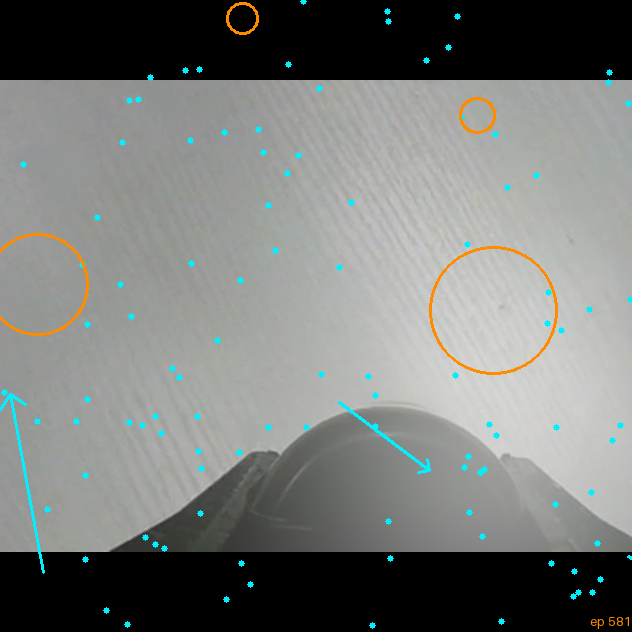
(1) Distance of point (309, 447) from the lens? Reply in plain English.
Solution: Around 4 in.
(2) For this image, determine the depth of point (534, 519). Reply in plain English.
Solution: I'd estimate 4 in.
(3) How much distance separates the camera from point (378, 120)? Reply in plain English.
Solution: The depth is 9 in.
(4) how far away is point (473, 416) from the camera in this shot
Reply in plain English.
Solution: Somewhere near 8 in.
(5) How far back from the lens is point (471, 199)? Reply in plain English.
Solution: Roughly 8 in from the viewpoint.
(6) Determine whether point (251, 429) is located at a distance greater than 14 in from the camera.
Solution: no
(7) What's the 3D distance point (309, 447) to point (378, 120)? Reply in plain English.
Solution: roughly 5 in
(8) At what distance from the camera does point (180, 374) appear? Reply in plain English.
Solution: That's 9 in.
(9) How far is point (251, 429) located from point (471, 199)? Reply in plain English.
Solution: Looks like 3 in.
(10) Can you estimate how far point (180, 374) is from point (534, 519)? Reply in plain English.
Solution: I'd say 5 in.
